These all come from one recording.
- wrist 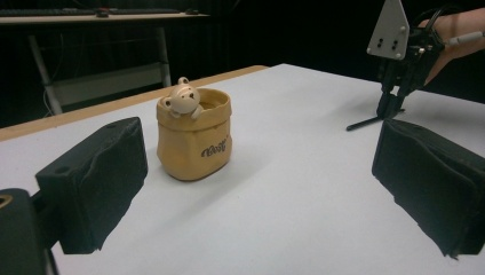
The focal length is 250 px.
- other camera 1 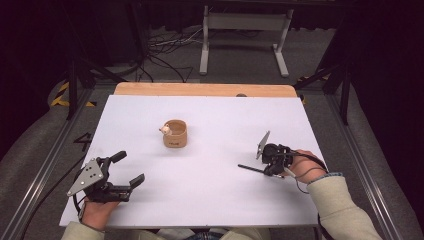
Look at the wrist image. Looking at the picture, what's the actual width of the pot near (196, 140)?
2.9 in
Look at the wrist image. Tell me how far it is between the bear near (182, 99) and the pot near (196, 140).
1.8 in
